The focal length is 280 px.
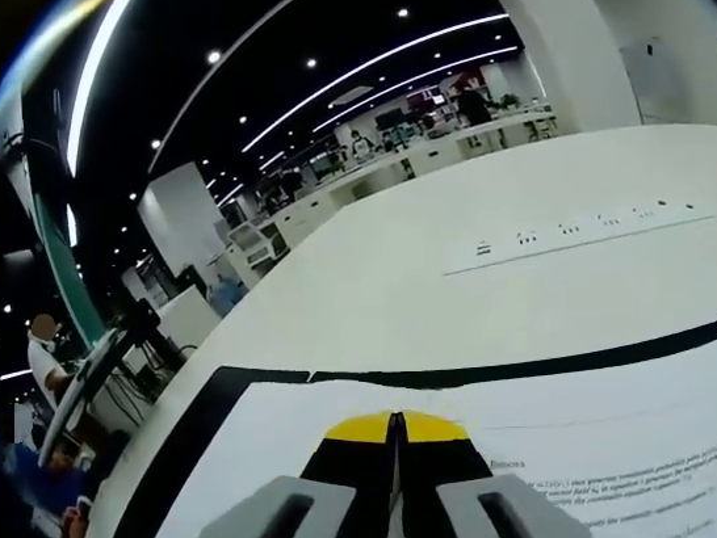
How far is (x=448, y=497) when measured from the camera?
47mm

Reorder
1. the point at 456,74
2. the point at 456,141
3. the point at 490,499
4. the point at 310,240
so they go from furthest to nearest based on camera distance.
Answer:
1. the point at 456,74
2. the point at 456,141
3. the point at 310,240
4. the point at 490,499

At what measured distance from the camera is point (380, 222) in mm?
510

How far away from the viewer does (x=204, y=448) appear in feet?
0.584

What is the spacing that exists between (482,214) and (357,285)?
0.175m

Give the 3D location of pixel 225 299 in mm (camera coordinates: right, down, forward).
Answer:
(-1773, 369, 3361)

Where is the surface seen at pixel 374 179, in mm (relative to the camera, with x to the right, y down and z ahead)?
(180, -1091, 3236)

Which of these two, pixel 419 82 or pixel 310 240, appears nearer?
pixel 310 240

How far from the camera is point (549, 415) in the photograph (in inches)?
3.12

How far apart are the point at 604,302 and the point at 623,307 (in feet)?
0.044

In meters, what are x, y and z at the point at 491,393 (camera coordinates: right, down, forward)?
(0.060, 0.056, 0.106)

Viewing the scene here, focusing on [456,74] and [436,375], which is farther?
[456,74]

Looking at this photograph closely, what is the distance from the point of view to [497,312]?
161mm

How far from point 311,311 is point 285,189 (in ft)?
14.756

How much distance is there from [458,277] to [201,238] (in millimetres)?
4690

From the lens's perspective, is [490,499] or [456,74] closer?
[490,499]

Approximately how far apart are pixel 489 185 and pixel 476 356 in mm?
364

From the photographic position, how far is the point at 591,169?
28.0 cm

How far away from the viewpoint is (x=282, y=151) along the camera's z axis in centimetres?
535.4

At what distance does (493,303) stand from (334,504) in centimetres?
16.0

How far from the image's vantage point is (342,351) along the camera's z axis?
21.1cm

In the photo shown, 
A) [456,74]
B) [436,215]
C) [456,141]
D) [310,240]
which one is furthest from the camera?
[456,74]

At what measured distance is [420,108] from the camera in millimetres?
4069
